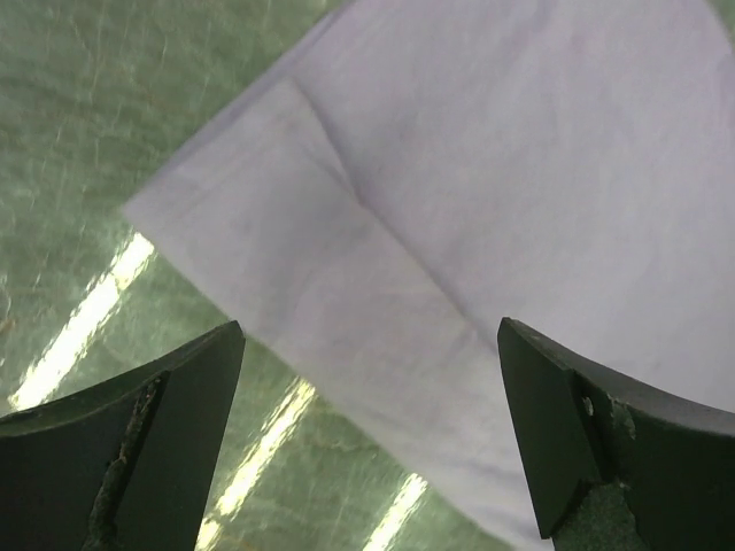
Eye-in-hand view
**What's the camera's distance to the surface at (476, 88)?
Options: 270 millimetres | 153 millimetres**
270 millimetres

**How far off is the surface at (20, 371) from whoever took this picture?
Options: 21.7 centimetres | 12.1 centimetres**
21.7 centimetres

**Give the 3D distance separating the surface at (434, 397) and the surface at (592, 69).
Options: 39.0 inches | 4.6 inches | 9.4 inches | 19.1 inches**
9.4 inches

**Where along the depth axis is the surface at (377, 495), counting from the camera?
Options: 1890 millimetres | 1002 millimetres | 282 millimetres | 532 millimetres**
282 millimetres

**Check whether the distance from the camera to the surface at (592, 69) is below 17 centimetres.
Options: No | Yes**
No

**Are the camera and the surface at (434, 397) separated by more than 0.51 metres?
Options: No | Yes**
No

